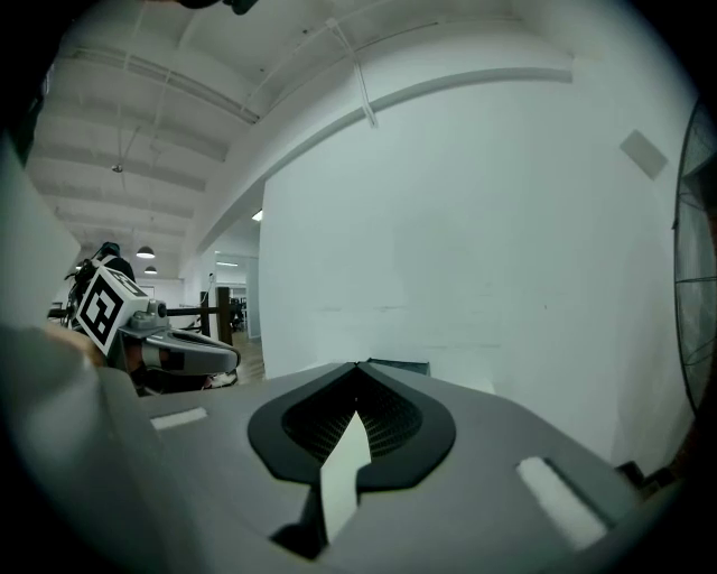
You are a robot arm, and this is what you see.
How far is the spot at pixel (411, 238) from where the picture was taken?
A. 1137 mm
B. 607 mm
B
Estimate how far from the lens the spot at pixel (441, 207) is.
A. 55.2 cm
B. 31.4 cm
A
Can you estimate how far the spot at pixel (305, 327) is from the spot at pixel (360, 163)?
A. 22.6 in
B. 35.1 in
B
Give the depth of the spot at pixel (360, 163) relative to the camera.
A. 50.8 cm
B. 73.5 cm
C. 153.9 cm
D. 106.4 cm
B
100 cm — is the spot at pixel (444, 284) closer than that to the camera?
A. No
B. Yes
B
